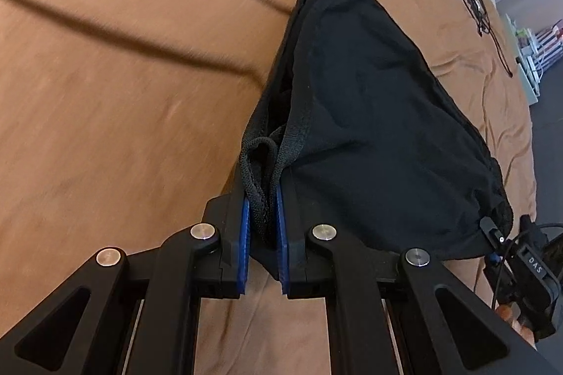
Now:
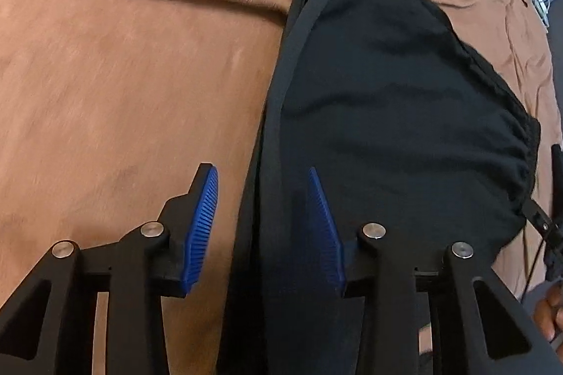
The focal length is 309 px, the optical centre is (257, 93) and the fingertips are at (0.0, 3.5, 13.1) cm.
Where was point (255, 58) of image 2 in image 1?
[189, 111]
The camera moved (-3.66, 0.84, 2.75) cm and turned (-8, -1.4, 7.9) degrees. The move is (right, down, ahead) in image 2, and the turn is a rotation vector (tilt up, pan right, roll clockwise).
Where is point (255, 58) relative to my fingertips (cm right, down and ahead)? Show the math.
Same point in image 1: (189, 111)
Lens distortion: small
Corrected for the turn = (189, 111) rotated by (8, 1.4, -7.9) degrees = (197, 77)
Disparity in x = 197 − 255 = -58 px
Pixels from centre = 197 − 257 = -60 px
Depth = (focal length × move right − pixels from centre × move ahead) / disparity = (309 × (-3.66) − (-60) × 2.75) / (-58) = (-1130.94 − (-165)) / (-58) = -965.94 / (-58) = 16.7 cm
Right of the camera = (x − centre x) × depth / focal length = (255 − 257) × 16.7 / 309 = -0.1 cm
Down from the camera = (y − centre y) × depth / focal length = (58 − 93) × 16.7 / 309 = -1.9 cm
From the fingertips = (right, down, depth) − fingertips = (-0.1, -1.9, 16.7) − (0.0, 3.5, 13.1) = (-0.1, -5.4, 3.6) cm
Would closing now pinch that exact spot? no
